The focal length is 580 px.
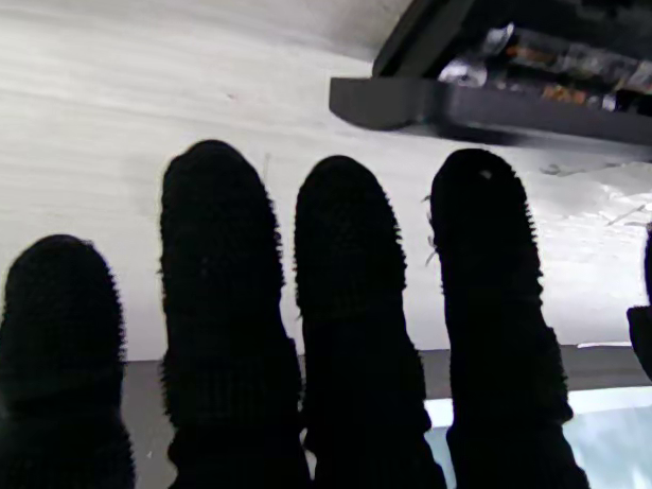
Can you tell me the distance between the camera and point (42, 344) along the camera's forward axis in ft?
0.26

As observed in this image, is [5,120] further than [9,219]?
No

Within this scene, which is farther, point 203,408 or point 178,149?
point 178,149

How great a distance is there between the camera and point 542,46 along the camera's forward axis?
0.09 meters

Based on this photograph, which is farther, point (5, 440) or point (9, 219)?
point (9, 219)

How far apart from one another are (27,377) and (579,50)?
94mm

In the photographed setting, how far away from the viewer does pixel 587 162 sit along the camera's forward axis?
0.16 meters

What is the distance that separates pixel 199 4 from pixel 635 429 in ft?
2.54

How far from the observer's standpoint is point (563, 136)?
90 mm

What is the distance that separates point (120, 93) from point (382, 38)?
0.05m

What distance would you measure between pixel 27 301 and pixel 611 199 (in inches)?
7.17

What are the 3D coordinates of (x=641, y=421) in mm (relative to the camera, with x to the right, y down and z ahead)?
(405, 227, 704)

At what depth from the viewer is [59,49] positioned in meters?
0.10

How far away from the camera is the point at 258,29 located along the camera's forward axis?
0.324 ft

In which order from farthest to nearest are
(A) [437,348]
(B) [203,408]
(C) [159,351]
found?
(A) [437,348] → (C) [159,351] → (B) [203,408]

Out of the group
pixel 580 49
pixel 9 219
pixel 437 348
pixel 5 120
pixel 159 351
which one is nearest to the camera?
pixel 580 49

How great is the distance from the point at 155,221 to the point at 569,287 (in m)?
0.25

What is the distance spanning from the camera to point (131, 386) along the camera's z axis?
0.46 metres

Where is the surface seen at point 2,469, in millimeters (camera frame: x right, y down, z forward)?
(-40, 28, 78)

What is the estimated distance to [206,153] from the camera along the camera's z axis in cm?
7.8

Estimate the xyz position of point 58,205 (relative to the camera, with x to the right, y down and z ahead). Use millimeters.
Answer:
(-71, -11, 165)

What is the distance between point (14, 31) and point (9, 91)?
18 mm

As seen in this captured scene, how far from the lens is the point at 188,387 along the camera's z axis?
0.07 metres
